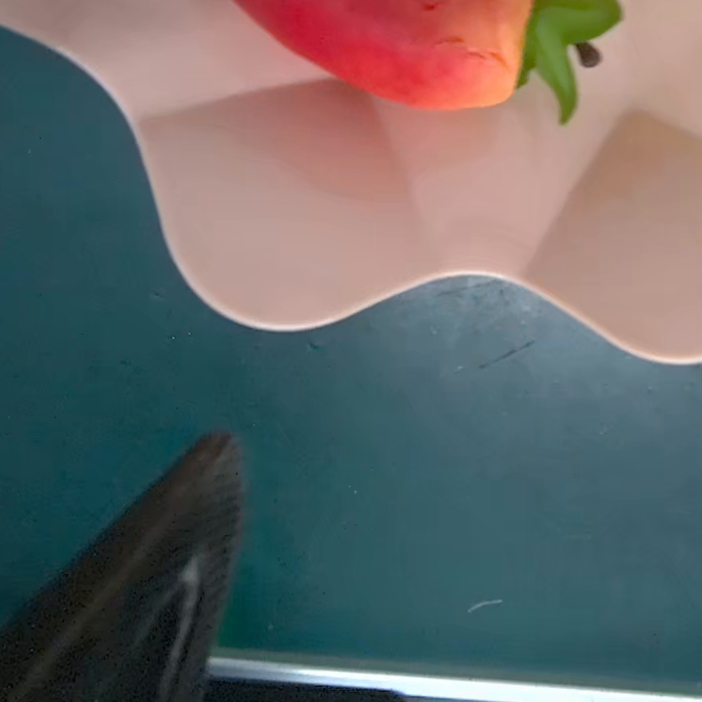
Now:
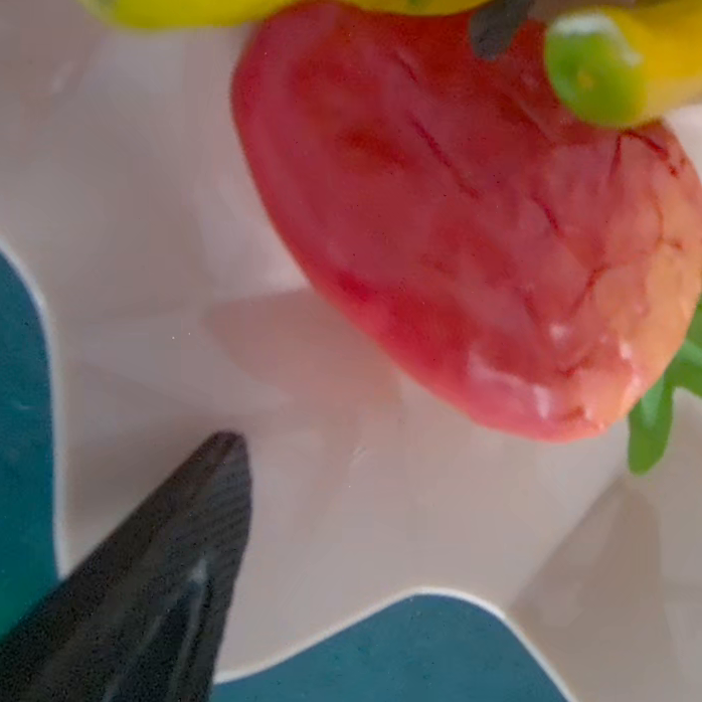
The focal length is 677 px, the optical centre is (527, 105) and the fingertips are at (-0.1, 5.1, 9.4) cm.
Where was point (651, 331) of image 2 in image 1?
out of view
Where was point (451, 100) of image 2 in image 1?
out of view
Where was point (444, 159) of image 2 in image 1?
out of view
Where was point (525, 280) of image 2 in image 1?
out of view
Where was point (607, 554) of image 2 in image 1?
[598, 220]
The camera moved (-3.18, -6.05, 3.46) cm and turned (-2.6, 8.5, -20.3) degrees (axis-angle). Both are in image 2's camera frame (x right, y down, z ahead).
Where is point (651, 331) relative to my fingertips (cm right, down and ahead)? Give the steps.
Match in image 1: out of view, so can't triangulate
Depth ≈ 9.0 cm
Right of the camera ≈ 1.6 cm
Down from the camera ≈ 2.8 cm
Offset = (right, down, depth) - fingertips = (1.6, 2.8, 9.0) - (-0.1, 5.1, 9.4) = (1.7, -2.3, -0.4) cm
Would closing now pinch that exact spot? no
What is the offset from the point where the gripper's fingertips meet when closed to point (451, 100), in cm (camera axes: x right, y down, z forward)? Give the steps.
Match in image 1: out of view, so can't triangulate
Depth ≈ 8.2 cm
Right of the camera = (x - centre x) × depth / focal length = (451 - 527) × 8.2 / 677 = -0.9 cm
Down from the camera = (y - centre y) × depth / focal length = (100 - 105) × 8.2 / 677 = -0.1 cm
Offset = (right, down, depth) - fingertips = (-0.9, -0.1, 8.2) - (-0.1, 5.1, 9.4) = (-0.8, -5.2, -1.2) cm
Would closing now pinch that exact spot? no
